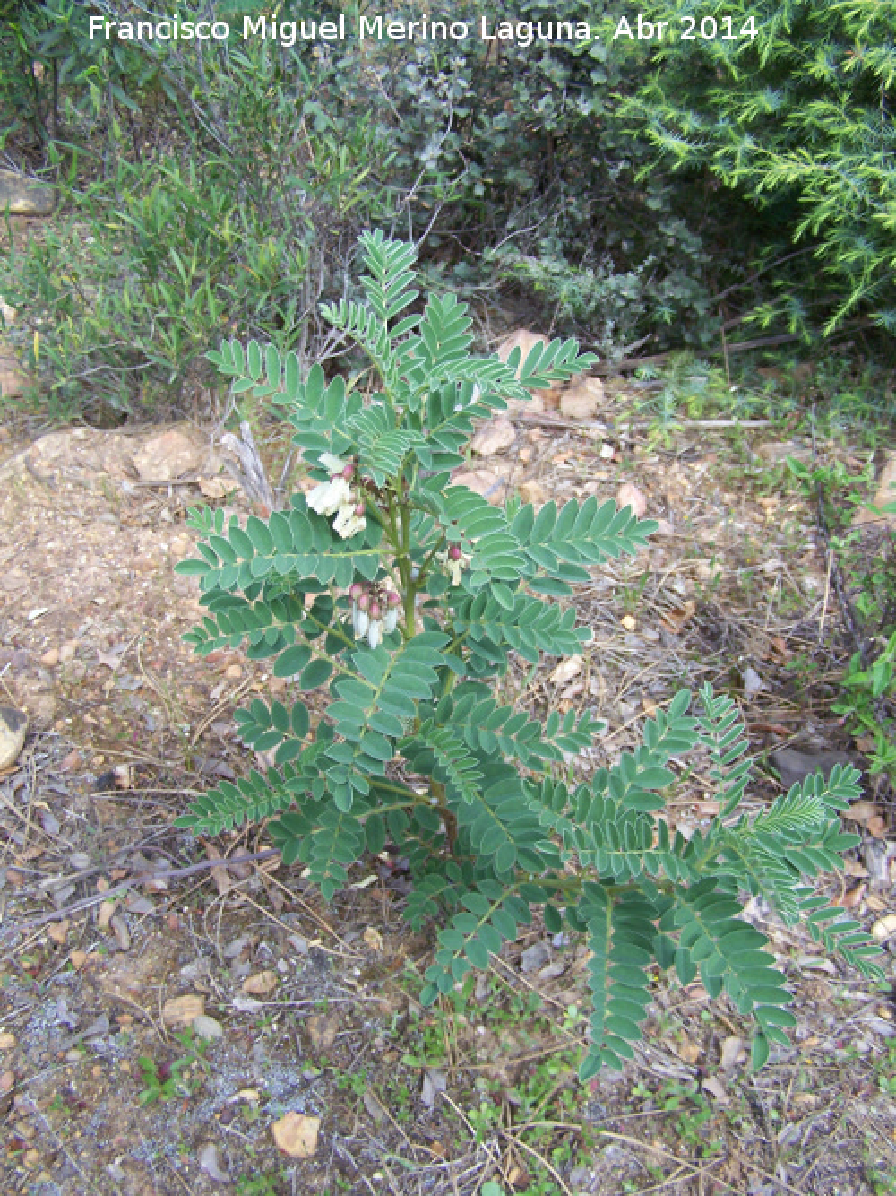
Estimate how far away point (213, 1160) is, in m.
1.702
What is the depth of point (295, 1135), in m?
1.740
